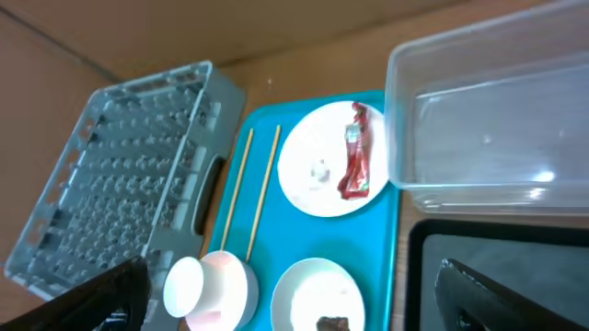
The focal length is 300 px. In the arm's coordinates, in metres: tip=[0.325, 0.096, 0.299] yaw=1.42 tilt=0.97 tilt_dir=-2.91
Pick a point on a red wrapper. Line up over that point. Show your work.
Red wrapper: at (354, 183)
Spot straight below the gripper: (421, 297)
Offset right in the picture ≈ -0.063 m
Offset up in the picture ≈ 0.146 m
Picture right, in the arm's axes = (cos(yaw), sin(yaw)) = (cos(1.42), sin(1.42)) = (0.150, 0.989)
Picture up, in the arm's axes = (-sin(yaw), cos(yaw)) = (-0.989, 0.150)
Move = offset right · picture right + offset up · picture up = -0.063 · (0.150, 0.989) + 0.146 · (-0.989, 0.150) = (-0.154, -0.040) m
Goal = tip + move = (0.325, 0.096) + (-0.154, -0.040) = (0.171, 0.056) m
Distance to move = √((-0.154)² + (-0.040)²) = 0.159 m
Lined up already (within 0.02 m)? 0.159 ≥ 0.02, so no
